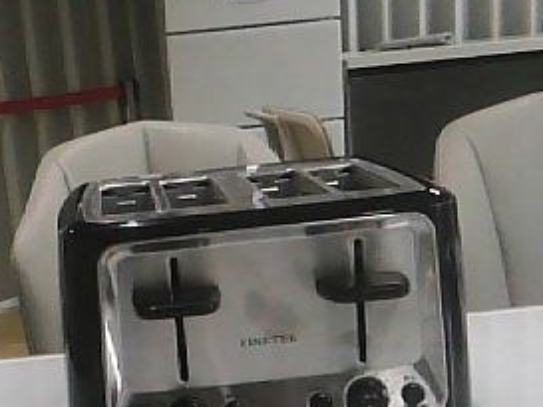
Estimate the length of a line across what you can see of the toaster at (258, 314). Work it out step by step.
Real size ≈ 24.3 cm
Opposite edges: (66, 332), (460, 296)
Size in the image = √((460 - 66)² + (332 - 296)²) = 396 px
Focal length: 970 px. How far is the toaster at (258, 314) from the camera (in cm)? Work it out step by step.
Depth = focal length · real size / size in the image = 970 · 24.3 / 396 = 59.5 cm
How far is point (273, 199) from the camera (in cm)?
60.5
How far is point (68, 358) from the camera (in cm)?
60.9
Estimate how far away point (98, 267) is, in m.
0.583
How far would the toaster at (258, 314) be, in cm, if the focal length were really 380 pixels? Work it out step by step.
Depth = focal length · real size / size in the image = 380 · 24.3 / 396 = 23.3 cm
